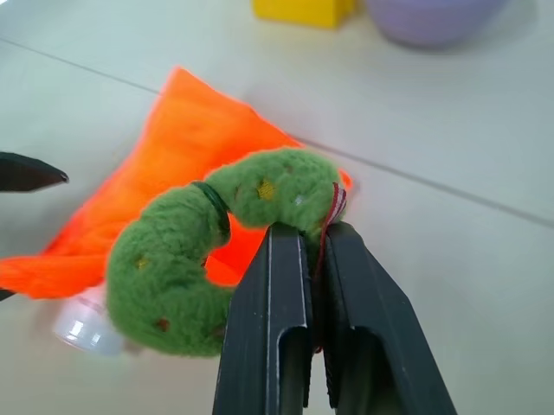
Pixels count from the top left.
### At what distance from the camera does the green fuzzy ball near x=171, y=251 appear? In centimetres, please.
That's 8.8 centimetres.

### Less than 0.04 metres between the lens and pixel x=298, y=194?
no

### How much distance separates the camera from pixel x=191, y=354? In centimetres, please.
8.1 centimetres or so.

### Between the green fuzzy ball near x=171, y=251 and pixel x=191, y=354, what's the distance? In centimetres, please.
approx 2.6 centimetres

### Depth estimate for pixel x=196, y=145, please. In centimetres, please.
Its depth is about 22.3 centimetres.

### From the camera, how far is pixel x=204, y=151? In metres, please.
I'd say 0.221 metres.

